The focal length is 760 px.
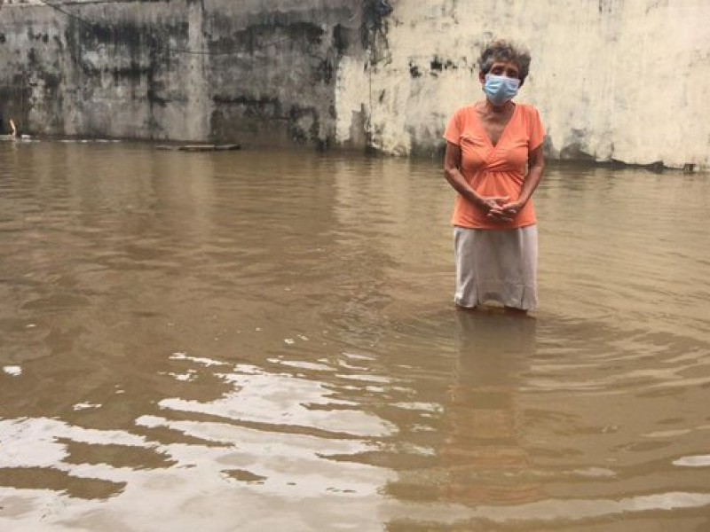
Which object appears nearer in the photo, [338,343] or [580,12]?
[338,343]

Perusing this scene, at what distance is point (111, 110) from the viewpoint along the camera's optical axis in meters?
17.7

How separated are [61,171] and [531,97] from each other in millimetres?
7400

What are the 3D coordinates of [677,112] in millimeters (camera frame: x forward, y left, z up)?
(11141, -4730, 2258)

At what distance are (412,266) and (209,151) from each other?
1012 centimetres

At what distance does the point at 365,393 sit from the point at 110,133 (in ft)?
53.4

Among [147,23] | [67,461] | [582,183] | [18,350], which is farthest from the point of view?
[147,23]

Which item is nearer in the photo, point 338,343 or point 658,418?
point 658,418

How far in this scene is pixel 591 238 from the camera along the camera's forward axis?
21.3 ft

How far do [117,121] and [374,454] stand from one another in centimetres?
1668

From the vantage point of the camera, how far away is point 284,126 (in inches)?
608

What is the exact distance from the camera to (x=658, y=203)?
8305mm

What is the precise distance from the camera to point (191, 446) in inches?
99.2

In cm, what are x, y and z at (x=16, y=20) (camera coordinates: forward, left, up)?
(1862, 830, 602)

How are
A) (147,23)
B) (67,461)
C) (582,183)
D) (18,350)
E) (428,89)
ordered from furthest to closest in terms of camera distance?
(147,23), (428,89), (582,183), (18,350), (67,461)

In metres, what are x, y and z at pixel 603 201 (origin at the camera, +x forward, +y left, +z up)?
(8.48, -2.77, 0.72)

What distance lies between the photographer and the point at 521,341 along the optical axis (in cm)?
370

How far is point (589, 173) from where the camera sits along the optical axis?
36.5ft

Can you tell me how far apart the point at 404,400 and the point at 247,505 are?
0.95m

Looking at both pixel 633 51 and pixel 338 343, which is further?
pixel 633 51

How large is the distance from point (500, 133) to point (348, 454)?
2.08 m

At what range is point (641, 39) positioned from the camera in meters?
11.3

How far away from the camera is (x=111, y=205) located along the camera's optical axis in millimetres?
8109
